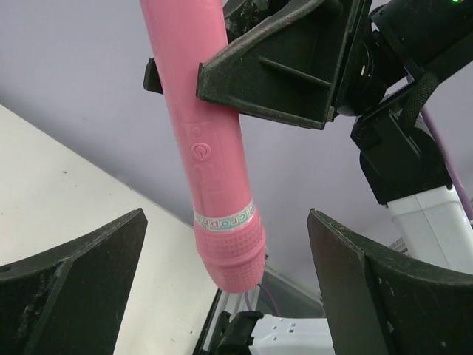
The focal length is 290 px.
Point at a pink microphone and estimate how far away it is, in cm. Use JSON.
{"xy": [186, 29], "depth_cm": 11.0}
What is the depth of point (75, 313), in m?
0.086
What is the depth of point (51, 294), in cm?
7.5
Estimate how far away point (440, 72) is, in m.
0.209
